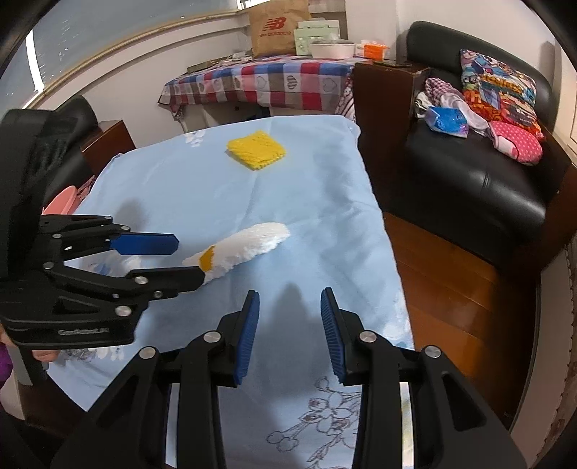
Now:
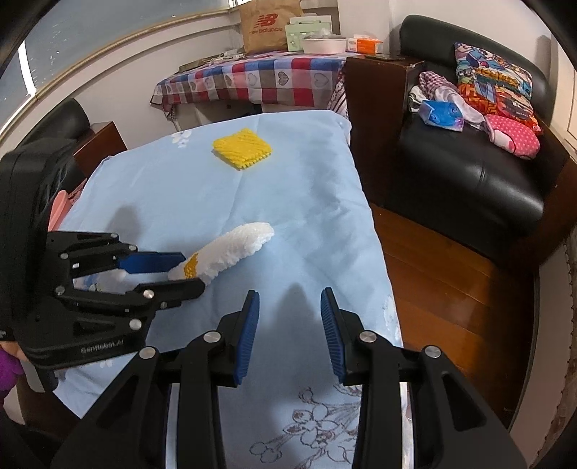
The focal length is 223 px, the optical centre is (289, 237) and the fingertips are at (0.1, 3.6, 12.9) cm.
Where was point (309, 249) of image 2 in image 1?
[324, 246]
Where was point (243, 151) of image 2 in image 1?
[258, 152]
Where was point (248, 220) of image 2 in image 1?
[265, 219]
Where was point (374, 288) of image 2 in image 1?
[385, 284]
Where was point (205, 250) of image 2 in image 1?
[222, 244]
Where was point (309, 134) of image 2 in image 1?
[325, 138]
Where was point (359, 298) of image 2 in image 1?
[373, 292]
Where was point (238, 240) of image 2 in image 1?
[255, 238]
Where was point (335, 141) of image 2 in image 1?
[346, 146]
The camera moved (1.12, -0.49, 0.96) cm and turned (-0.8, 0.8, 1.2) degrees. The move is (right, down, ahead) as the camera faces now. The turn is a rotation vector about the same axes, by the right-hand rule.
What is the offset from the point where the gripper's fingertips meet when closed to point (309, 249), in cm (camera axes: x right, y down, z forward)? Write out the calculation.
In image 1: (324, 246)
Lens distortion: small
With the camera's turn undone = (324, 246) rotated by (0.8, -0.8, -1.2) degrees = (321, 242)
Parallax in x = 321 − 309 = 12 px
Pixels from centre = 321 − 289 = 32 px
Depth = (focal length × move right − pixels from centre × move ahead) / parallax = (223 × 1.12 − 32 × 0.96) / 12 = (249.76 − 30.72) / 12 = 219.04 / 12 = 18.3 cm
Right of the camera = (x − centre x) × depth / focal length = (309 − 289) × 18.3 / 223 = 1.6 cm
Down from the camera = (y − centre y) × depth / focal length = (249 − 237) × 18.3 / 223 = 1.0 cm
Offset = (right, down, depth) − fingertips = (1.6, 1.0, 18.3) − (0.1, 3.6, 12.9) = (1.5, -2.6, 5.4) cm
Between the fingers? no
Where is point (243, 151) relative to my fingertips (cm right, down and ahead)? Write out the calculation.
In image 1: (258, 152)
Lens distortion: too large to triangulate
Depth ≈ 26.1 cm
Right of the camera ≈ -5.8 cm
Down from the camera ≈ -10.9 cm
Offset = (right, down, depth) − fingertips = (-5.8, -10.9, 26.1) − (0.1, 3.6, 12.9) = (-5.9, -14.5, 13.2) cm
Between the fingers? no
